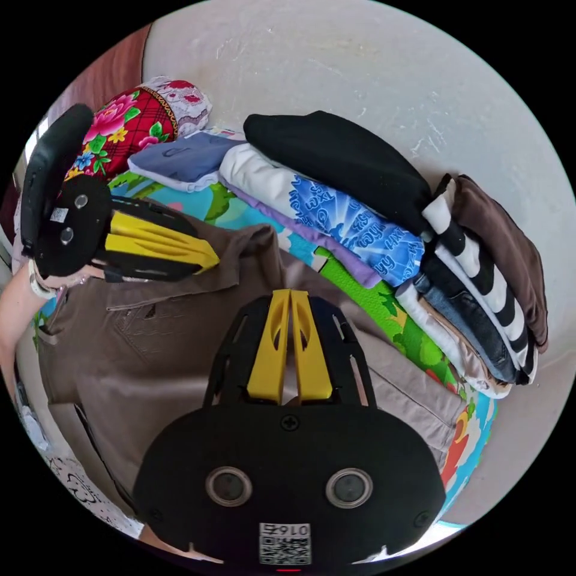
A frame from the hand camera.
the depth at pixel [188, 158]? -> 35.3 centimetres
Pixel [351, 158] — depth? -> 21.7 centimetres
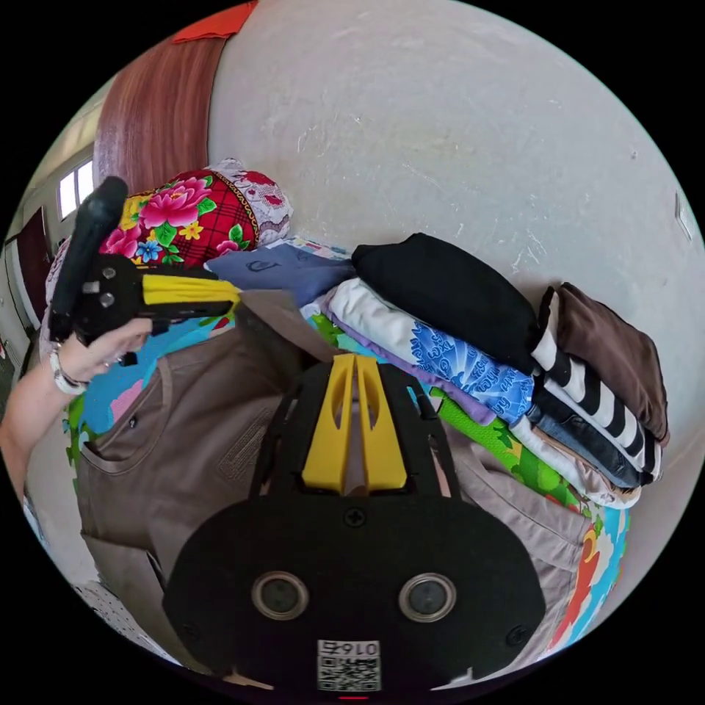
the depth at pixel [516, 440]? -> 33.7 centimetres
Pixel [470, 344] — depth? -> 32.2 centimetres
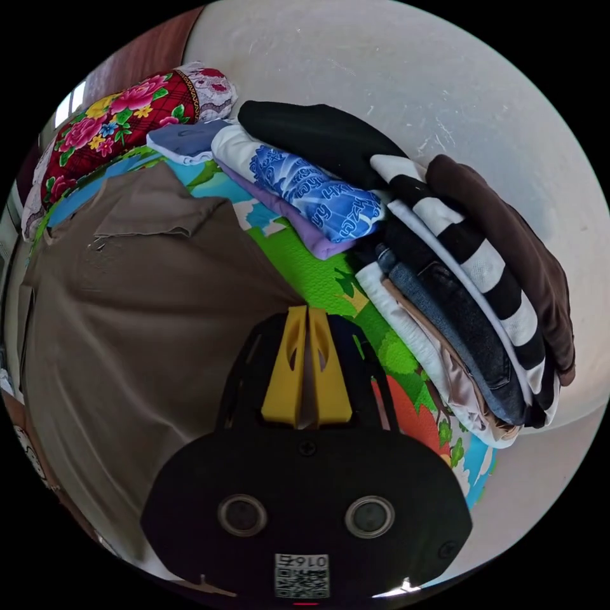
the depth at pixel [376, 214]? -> 21.4 centimetres
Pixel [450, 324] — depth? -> 20.6 centimetres
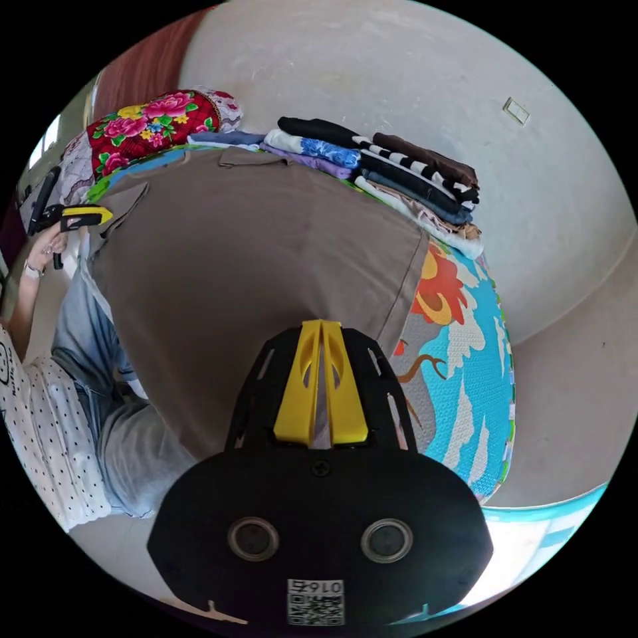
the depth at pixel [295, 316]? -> 23.6 centimetres
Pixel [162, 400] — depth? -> 14.6 centimetres
